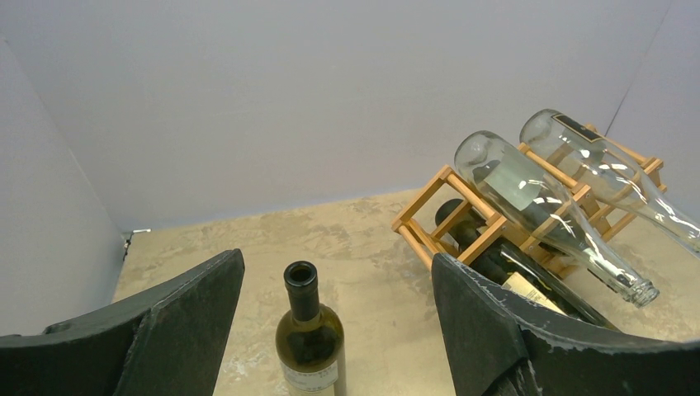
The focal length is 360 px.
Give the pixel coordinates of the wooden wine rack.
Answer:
[429,198]

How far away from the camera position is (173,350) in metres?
0.091

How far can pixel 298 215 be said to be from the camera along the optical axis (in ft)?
2.619

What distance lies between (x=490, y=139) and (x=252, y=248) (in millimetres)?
492

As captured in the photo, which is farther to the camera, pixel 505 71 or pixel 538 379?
pixel 505 71

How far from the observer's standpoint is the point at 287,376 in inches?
15.04

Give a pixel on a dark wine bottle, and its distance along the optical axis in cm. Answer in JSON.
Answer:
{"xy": [487, 247], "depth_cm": 45.6}

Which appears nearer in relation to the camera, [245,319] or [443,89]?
[245,319]

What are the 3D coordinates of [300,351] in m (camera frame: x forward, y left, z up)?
(0.356, 0.054, -0.152)

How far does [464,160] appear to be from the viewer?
545 millimetres

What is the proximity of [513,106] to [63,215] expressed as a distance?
2.962ft

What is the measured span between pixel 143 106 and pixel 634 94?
1.054m

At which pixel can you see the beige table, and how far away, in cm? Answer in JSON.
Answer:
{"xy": [363, 239], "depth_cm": 74.1}

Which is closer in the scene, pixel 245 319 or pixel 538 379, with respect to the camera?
pixel 538 379

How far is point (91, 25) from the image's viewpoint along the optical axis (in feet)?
1.747

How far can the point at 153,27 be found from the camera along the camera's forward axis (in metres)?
0.550

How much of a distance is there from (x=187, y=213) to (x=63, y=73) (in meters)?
0.329

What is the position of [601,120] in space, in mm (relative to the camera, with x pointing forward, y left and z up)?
(884, -620, 200)

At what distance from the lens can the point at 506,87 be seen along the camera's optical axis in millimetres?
762

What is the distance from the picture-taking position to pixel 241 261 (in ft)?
0.483
